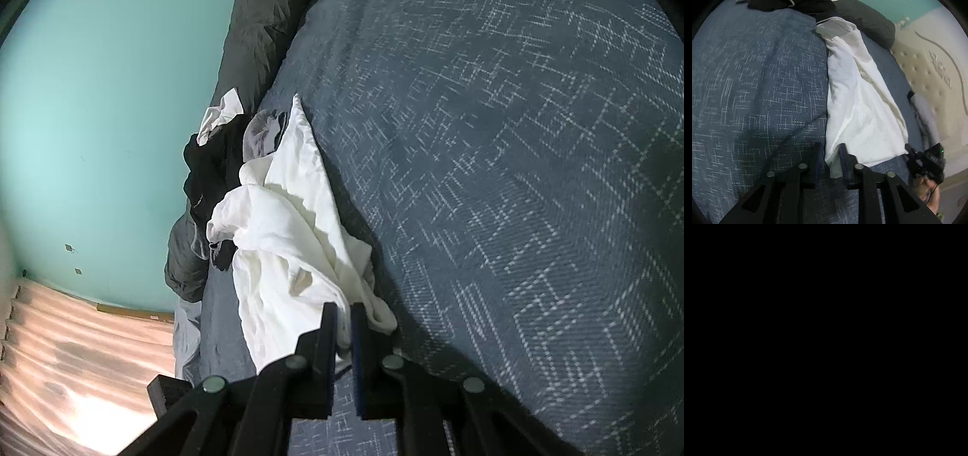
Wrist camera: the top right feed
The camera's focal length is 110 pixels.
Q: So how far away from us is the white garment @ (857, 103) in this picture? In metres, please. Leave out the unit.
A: 0.163
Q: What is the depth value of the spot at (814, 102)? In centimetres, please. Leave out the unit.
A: 14.0
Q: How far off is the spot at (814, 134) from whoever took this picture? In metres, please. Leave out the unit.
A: 0.128
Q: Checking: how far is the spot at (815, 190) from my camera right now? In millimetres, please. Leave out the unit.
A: 105
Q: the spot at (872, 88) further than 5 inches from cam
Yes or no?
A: Yes
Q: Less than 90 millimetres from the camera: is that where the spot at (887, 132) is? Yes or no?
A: No
